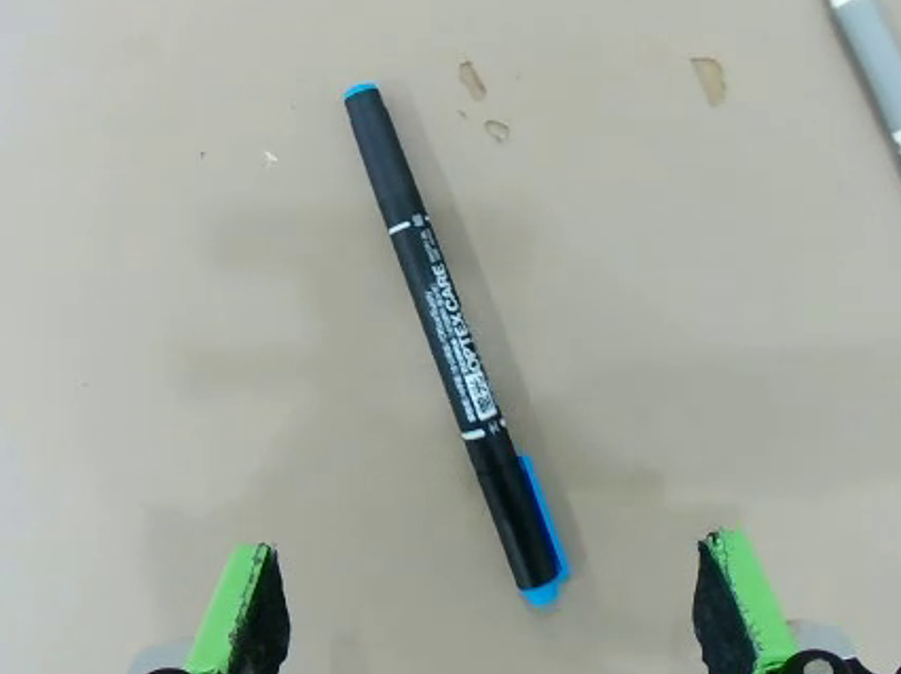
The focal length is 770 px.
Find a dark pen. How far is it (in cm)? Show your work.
Pixel: (515, 497)
Edges: (357, 85), (553, 600)
Size in the image = sqrt((553 - 357)^2 + (600 - 85)^2) = 551 px
True size ≈ 13.5 cm
Distance from the camera = focal length * true size / size in the image = 770 * 13.5 / 551 = 18.9 cm
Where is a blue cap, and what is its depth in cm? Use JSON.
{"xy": [542, 596], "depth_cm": 18.3}
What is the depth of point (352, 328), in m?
0.19
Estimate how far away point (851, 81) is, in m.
0.17
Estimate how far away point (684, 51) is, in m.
0.18
